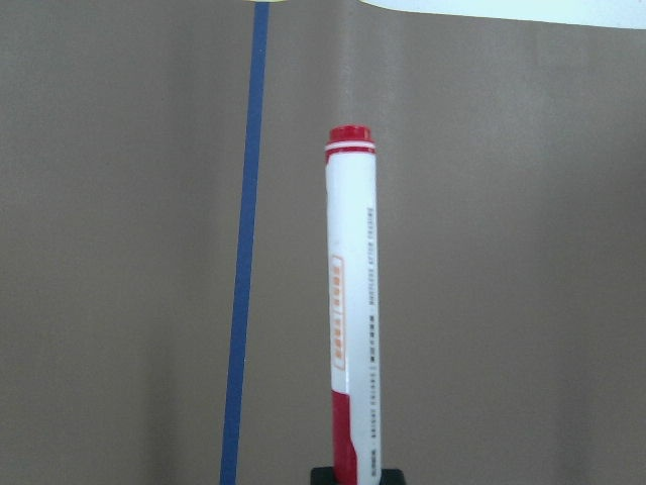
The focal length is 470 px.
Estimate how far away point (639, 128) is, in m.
0.36
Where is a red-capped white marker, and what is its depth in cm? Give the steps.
Pixel: (350, 147)
Edges: (329, 305), (377, 304)
Apparent size = sqrt((377 - 329)^2 + (305 - 304)^2) = 48 px
True size ≈ 1.4 cm
Distance from the camera = focal length * true size / apparent size = 470 * 1.4 / 48 = 13.7 cm
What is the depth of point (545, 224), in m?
0.35
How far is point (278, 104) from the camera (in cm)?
34.8
